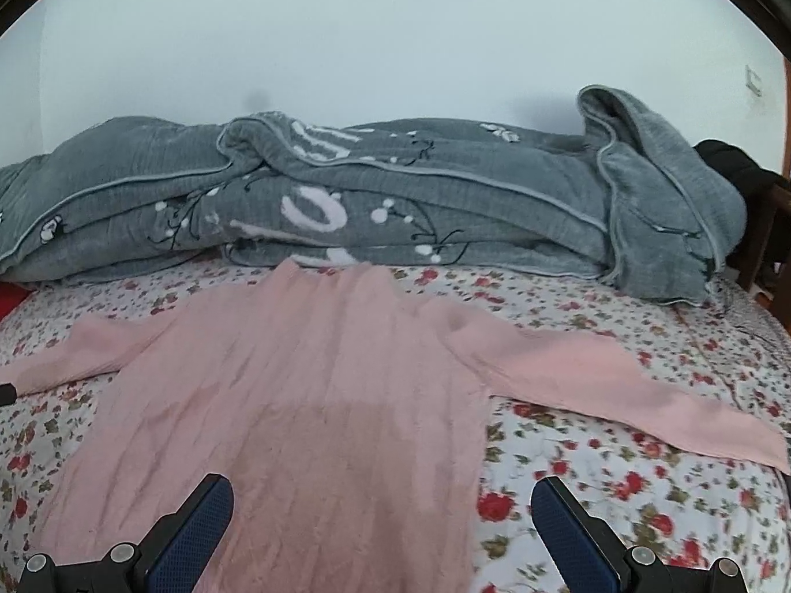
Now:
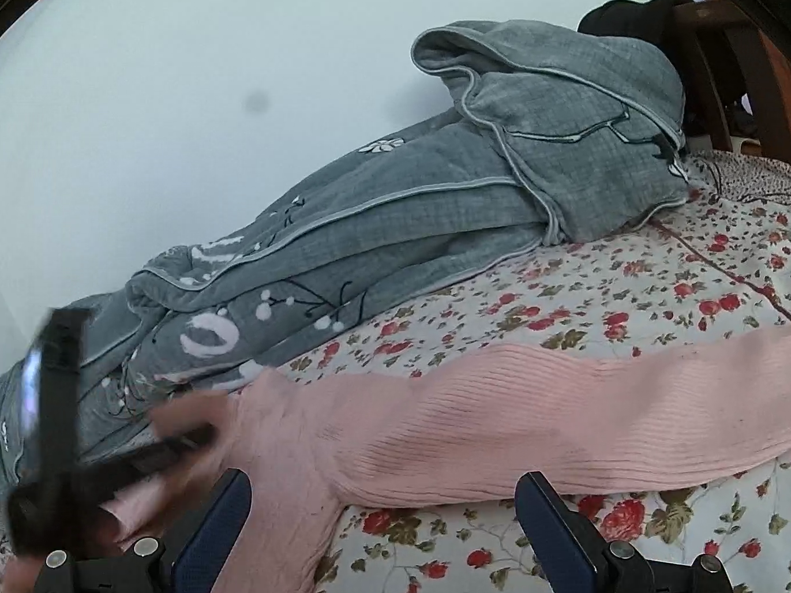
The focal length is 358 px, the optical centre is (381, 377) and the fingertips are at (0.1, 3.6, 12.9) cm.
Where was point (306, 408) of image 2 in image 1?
[422, 313]
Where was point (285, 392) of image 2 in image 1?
[398, 293]
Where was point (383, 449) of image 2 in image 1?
[525, 366]
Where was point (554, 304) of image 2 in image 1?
[606, 326]
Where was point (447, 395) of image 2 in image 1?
[574, 350]
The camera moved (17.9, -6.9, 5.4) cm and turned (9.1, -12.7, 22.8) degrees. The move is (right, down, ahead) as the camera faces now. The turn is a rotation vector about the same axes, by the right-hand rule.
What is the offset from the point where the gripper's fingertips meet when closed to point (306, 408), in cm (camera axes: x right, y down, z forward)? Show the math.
Match in image 1: (422, 313)
Lens distortion: small
Without the rotation = (422, 313) rotated by (-9.1, 12.7, -22.8) degrees = (484, 341)
Disparity in x = 484 - 306 = 178 px
Pixels from centre = 484 - 381 = 103 px
Depth = (focal length × move right - pixels from centre × move ahead) / disparity = (358 × 17.9 - 103 × 5.4) / 178 = (6408.2 - 556.2) / 178 = 5852 / 178 = 32.9 cm
Right of the camera ≈ -7.1 cm
Down from the camera ≈ 2.9 cm
From the fingertips = (right, down, depth) - fingertips = (-7.1, 2.9, 32.9) - (0.1, 3.6, 12.9) = (-7.2, -0.7, 20.0) cm
Between the fingers? no
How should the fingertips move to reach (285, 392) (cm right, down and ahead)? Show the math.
Match in image 1: (398, 293)
Lens distortion: small
Without the rotation = (398, 293) rotated by (-9.1, 12.7, -22.8) degrees = (453, 333)
Disparity in x = 453 - 285 = 168 px
Pixels from centre = 453 - 381 = 72 px
Depth = (focal length × move right - pixels from centre × move ahead) / disparity = (358 × 17.9 - 72 × 5.4) / 168 = (6408.2 - 388.8) / 168 = 6019.4 / 168 = 35.8 cm
Right of the camera ≈ -9.9 cm
Down from the camera ≈ 1.6 cm
From the fingertips = (right, down, depth) - fingertips = (-9.9, 1.6, 35.8) - (0.1, 3.6, 12.9) = (-10.0, -2.0, 22.9) cm
Between the fingers? no
